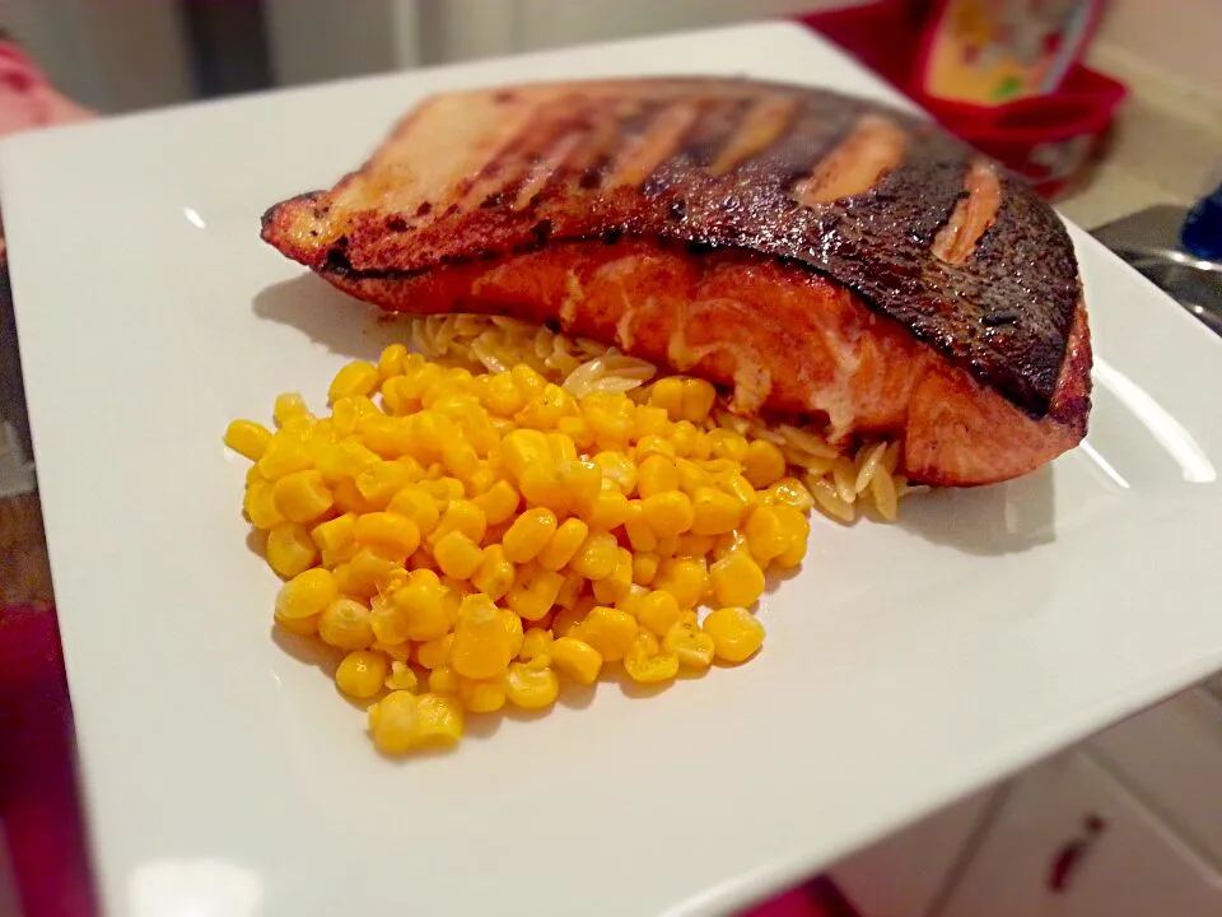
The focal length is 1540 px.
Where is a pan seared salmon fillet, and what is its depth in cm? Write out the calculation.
Position in the image: (733, 256)
Opposite edges: (275, 205), (1090, 345)
Apparent size = sqrt((1090 - 275)**2 + (345 - 205)**2) = 827 px
Physical size ~ 14.7 cm
Depth = focal length * physical size / apparent size = 1540 * 14.7 / 827 = 27.4 cm
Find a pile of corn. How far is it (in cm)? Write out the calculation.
Position in the image: (511, 534)
Opposite edges: (246, 513), (806, 539)
Apparent size = sqrt((806 - 246)**2 + (539 - 513)**2) = 561 px
Physical size ~ 8.7 cm
Depth = focal length * physical size / apparent size = 1540 * 8.7 / 561 = 23.9 cm
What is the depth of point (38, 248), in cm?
28.6
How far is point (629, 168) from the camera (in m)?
0.283
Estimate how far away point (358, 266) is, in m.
0.284
